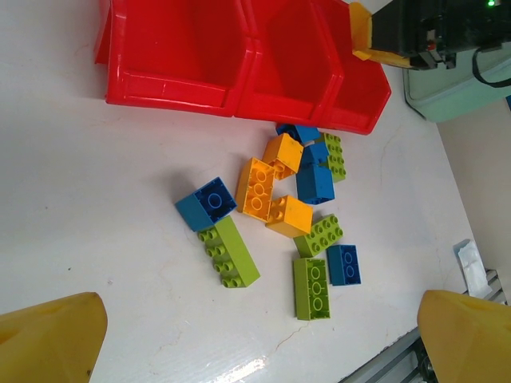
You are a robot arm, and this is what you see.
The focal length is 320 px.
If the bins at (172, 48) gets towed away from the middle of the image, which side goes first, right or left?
left
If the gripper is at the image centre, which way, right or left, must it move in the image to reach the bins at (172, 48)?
left
